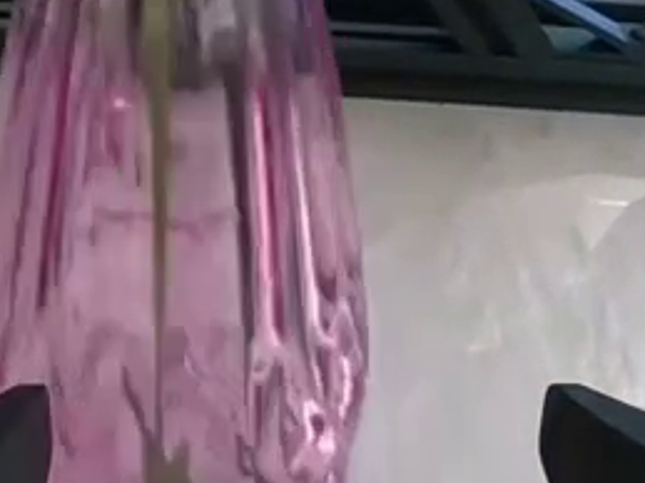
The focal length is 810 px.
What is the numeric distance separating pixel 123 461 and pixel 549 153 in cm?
16.5

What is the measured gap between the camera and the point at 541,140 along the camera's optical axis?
25.1cm

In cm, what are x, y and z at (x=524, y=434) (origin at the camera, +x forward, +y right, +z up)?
(16.0, 3.9, -3.8)

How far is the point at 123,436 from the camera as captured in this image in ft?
0.417

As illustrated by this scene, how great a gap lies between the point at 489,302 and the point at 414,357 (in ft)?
0.089

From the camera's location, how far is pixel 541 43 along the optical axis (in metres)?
0.273

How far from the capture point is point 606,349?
18.2 centimetres

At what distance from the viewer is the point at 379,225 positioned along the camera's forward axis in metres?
0.207

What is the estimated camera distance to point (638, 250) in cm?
21.3

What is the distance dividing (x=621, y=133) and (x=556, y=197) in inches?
1.88

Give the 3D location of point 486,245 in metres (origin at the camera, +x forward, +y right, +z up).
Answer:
(0.206, 0.040, -0.001)

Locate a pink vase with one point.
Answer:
(165, 222)

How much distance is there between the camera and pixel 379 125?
0.246 metres

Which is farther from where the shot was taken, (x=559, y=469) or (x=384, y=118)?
(x=384, y=118)

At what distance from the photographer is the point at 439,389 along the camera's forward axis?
0.166 metres

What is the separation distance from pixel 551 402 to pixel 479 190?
0.121 m
